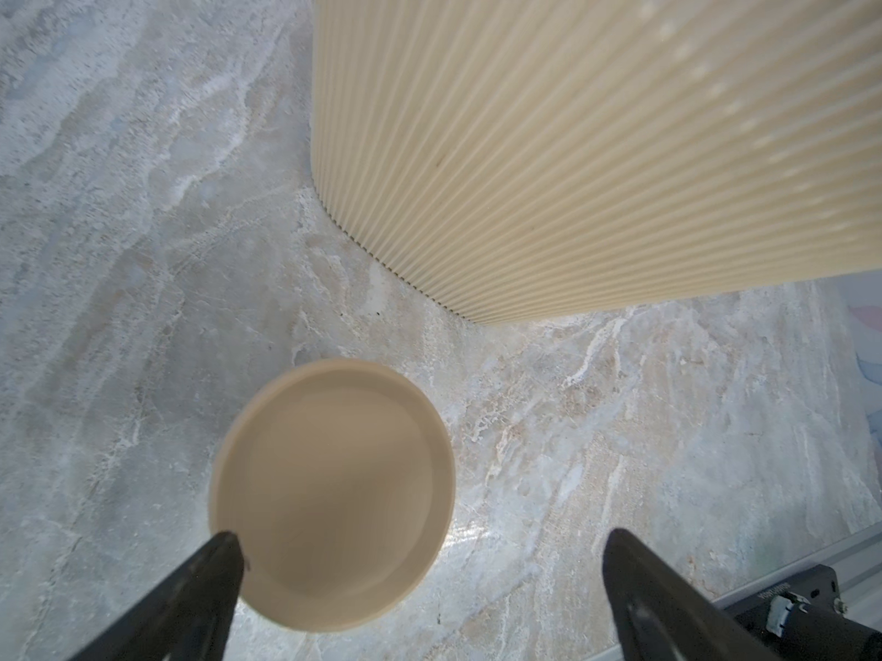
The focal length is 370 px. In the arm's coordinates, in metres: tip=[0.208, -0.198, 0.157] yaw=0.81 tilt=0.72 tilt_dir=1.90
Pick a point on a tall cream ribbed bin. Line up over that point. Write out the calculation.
Tall cream ribbed bin: pixel (564, 157)
Going straight down, the gripper lands at: (385, 510)
Error right in the picture: about 0.037 m
Error up in the picture: about 0.100 m
Picture right, in the arm's axes = (cos(yaw), sin(yaw)) = (cos(0.81), sin(0.81)) = (0.689, 0.724)
Picture up, in the arm's axes = (-sin(yaw), cos(yaw)) = (-0.724, 0.689)
Move = error right * picture right + error up * picture up = 0.037 * (0.689, 0.724) + 0.100 * (-0.724, 0.689) = (-0.047, 0.096) m
Goal = tip + move = (0.208, -0.198) + (-0.047, 0.096) = (0.161, -0.102) m
Length of the move = sqrt((-0.047)^2 + 0.096^2) = 0.107 m
Already lined up (within 0.02 m)? 0.107 >= 0.02, so no
